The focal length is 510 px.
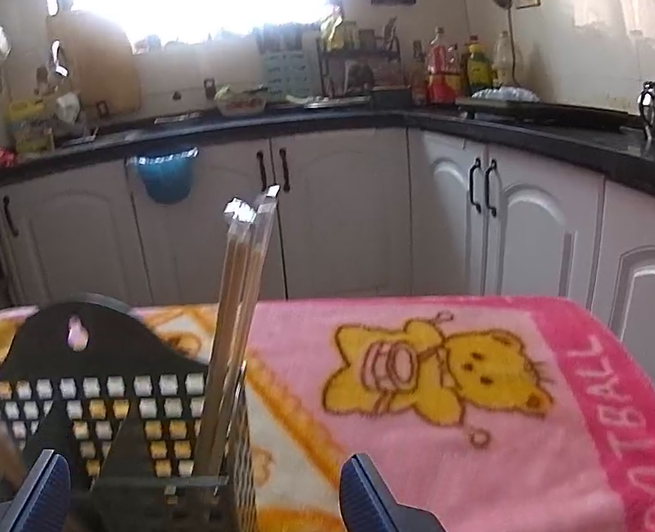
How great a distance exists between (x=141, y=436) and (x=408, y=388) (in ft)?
0.820

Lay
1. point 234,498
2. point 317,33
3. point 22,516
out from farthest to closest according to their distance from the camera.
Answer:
point 317,33 > point 234,498 > point 22,516

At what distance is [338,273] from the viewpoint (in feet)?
5.142

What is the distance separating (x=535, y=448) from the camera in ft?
1.125

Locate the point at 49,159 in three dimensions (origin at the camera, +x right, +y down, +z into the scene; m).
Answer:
(-0.762, -0.327, 1.245)

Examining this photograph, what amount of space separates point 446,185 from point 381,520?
1.281 meters

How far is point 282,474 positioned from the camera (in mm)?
330

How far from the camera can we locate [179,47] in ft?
5.766

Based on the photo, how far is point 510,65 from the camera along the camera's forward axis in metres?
1.569

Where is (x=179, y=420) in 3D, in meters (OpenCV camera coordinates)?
(-0.078, 0.083, 0.253)

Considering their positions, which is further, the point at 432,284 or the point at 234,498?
the point at 432,284

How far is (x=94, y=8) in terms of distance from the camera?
1.608m

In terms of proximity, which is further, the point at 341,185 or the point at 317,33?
the point at 317,33

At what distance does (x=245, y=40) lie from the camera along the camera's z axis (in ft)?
5.889

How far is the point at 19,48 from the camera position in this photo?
1544mm

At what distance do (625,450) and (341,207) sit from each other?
48.05 inches

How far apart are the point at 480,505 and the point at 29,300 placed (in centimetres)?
147.3

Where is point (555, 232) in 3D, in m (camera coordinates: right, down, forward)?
(0.427, -0.072, 0.866)

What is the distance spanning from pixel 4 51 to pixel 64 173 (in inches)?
25.87

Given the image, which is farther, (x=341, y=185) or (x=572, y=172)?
(x=341, y=185)

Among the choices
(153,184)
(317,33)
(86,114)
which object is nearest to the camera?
(153,184)

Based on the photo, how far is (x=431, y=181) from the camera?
4.548 ft

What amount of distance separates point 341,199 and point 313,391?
110.3 cm
